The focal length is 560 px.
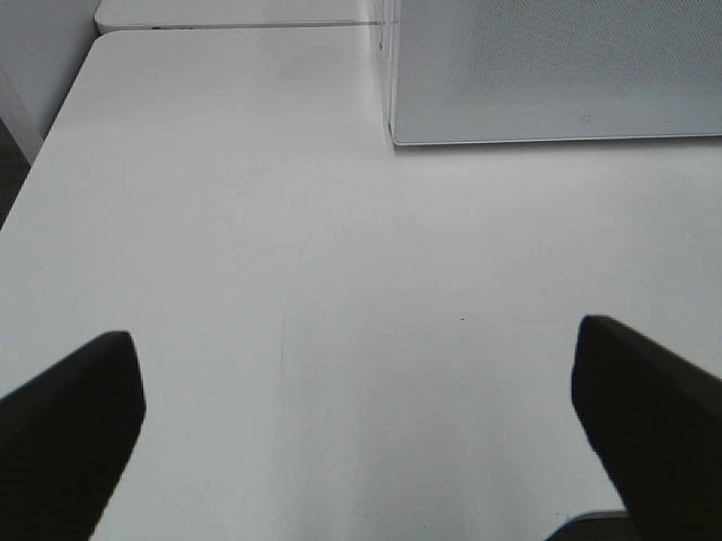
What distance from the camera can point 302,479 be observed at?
0.34 meters

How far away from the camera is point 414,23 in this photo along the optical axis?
0.43m

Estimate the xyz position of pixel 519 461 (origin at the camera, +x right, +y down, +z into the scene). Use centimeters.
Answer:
(9.9, 13.3, 34.7)

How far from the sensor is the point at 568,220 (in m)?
0.47

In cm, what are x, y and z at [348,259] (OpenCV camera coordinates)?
(-0.9, 1.1, 45.2)

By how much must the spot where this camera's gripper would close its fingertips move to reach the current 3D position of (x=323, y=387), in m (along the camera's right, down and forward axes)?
(-0.024, 0.065, 0.259)

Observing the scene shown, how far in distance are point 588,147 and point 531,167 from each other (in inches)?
2.51

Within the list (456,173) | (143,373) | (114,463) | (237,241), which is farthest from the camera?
(456,173)

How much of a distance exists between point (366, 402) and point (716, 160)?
40.1cm

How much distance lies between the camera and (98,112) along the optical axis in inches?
23.02

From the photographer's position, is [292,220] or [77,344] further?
[292,220]

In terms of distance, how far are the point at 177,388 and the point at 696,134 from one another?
0.50 meters

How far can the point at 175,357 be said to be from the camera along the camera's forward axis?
397 millimetres

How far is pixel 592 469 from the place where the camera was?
344 mm

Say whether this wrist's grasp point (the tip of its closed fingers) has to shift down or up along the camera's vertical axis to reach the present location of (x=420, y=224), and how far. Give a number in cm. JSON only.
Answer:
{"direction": "up", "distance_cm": 5.0}

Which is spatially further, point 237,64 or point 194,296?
point 237,64

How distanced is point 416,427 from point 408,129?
0.27 metres

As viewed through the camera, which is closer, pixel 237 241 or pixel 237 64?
pixel 237 241

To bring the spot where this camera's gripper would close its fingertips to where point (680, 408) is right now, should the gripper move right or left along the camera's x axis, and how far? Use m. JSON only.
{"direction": "right", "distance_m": 0.050}

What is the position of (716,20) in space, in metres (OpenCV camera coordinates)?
(0.278, -0.175, 0.436)

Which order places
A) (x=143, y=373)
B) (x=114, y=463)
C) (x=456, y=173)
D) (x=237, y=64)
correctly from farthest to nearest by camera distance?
(x=237, y=64) > (x=456, y=173) > (x=143, y=373) > (x=114, y=463)

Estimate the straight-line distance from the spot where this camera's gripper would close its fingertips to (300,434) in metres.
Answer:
0.26

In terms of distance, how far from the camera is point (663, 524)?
3.67 inches

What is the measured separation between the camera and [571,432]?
358 millimetres

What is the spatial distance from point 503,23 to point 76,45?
0.50 m

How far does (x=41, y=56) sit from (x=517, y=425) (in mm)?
569

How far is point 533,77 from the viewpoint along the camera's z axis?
47.1 centimetres
